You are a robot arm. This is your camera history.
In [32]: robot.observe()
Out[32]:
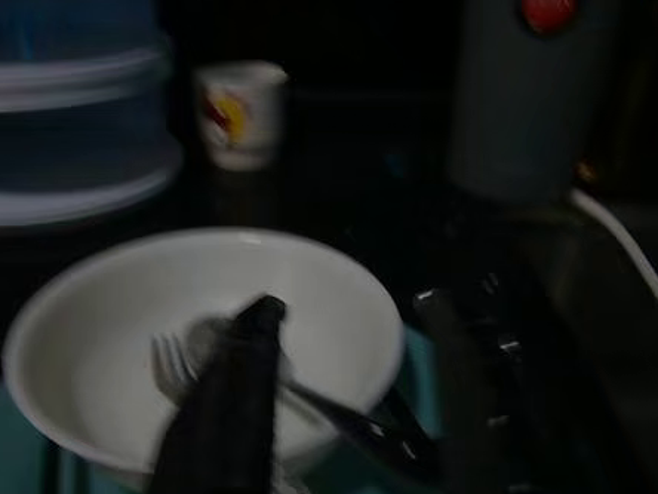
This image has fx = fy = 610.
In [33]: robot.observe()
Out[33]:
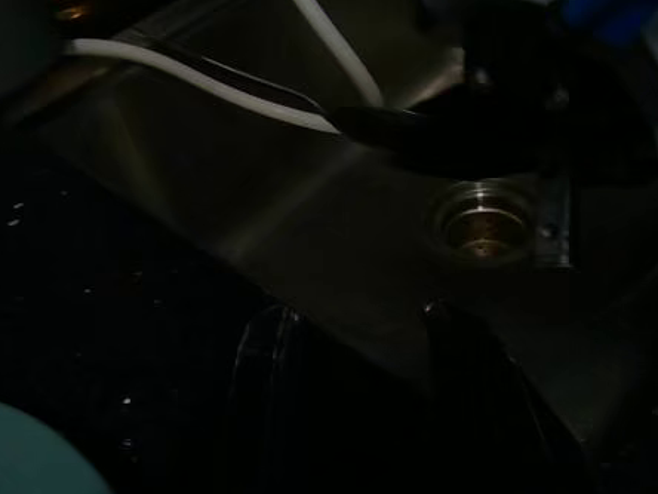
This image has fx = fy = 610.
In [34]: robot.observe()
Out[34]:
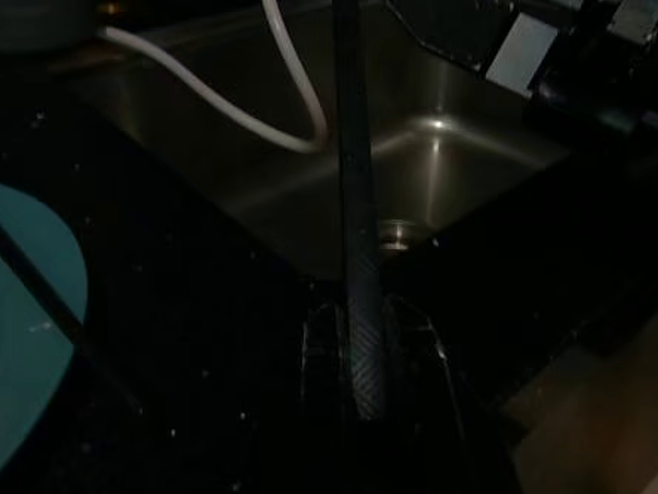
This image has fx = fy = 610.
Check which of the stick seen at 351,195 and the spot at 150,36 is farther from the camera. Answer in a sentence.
In this photo, of the stick seen at 351,195 and the spot at 150,36, the more distant one is the spot at 150,36.
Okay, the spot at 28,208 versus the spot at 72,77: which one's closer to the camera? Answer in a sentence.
Of the spot at 28,208 and the spot at 72,77, nearest the camera position is the spot at 28,208.
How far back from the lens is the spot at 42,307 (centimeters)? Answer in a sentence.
From the lens, the spot at 42,307 is about 19.8 cm away.
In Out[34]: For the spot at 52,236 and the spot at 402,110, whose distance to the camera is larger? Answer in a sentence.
Given the spot at 52,236 and the spot at 402,110, the farther one from the lens is the spot at 402,110.
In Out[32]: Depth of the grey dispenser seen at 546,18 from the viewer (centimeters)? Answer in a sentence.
As far as I can tell, the grey dispenser seen at 546,18 is 42.1 cm from the camera.
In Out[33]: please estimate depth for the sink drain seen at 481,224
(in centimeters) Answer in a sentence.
The sink drain seen at 481,224 is at a depth of 48.4 cm.
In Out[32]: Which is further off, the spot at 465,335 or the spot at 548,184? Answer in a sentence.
Of the spot at 465,335 and the spot at 548,184, the more distant from the viewpoint is the spot at 548,184.
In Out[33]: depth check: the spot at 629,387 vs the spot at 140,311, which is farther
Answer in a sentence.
Between the spot at 629,387 and the spot at 140,311, the object deeper in the scene is the spot at 140,311.
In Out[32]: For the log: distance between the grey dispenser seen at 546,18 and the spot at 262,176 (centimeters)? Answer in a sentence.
The grey dispenser seen at 546,18 and the spot at 262,176 are 26.4 cm apart.
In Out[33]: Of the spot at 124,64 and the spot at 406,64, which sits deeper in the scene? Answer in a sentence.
Of the pair the spot at 124,64 and the spot at 406,64, the one farther out is the spot at 406,64.
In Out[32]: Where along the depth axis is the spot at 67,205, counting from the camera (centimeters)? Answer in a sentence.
The spot at 67,205 has a depth from the camera of 44.1 cm.
